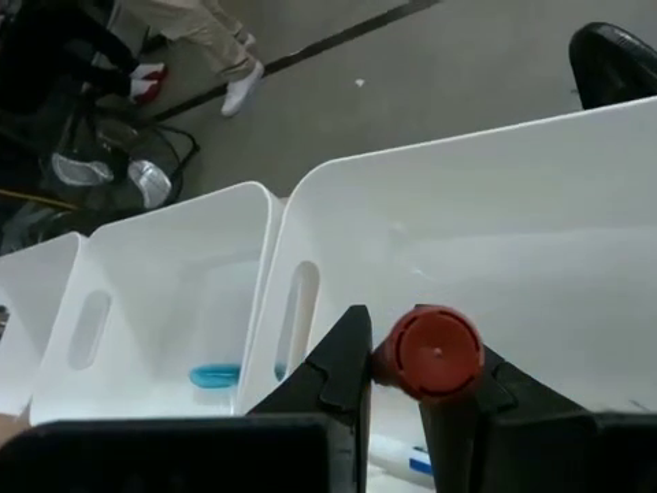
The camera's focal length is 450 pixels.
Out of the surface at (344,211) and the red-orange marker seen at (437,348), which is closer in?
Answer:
red-orange marker seen at (437,348)
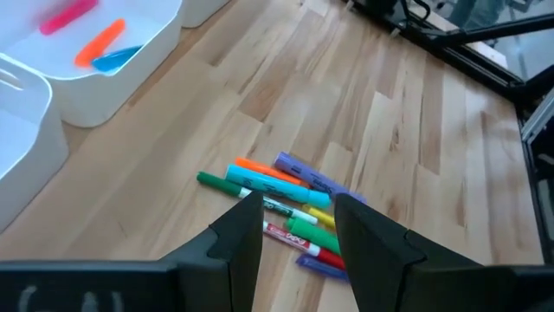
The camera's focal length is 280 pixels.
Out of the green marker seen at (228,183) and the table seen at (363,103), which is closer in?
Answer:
green marker
